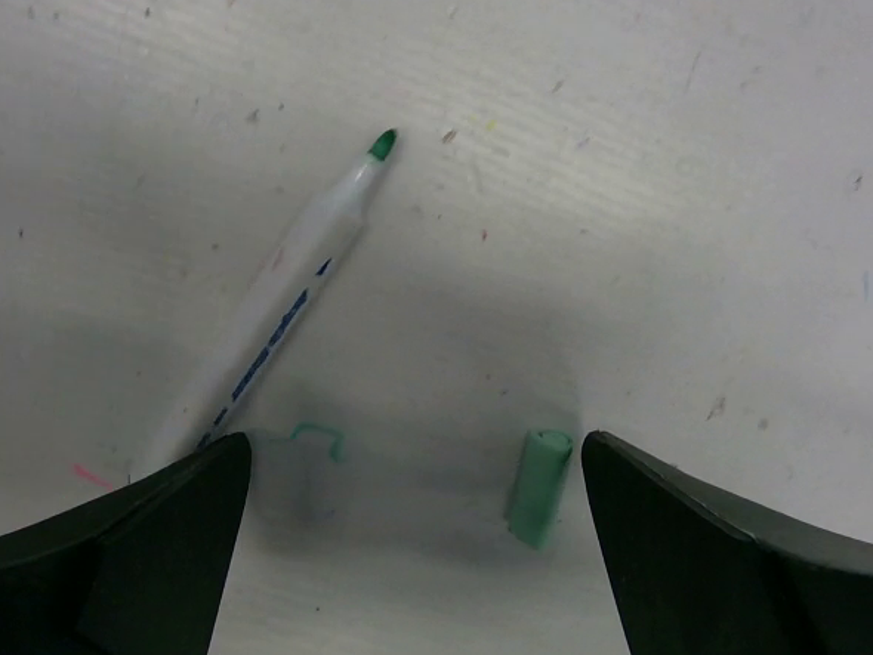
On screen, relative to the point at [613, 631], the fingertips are higher.
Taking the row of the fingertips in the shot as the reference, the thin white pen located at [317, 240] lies above it.
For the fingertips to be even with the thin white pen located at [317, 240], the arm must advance 3 cm.
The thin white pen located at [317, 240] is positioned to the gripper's left.
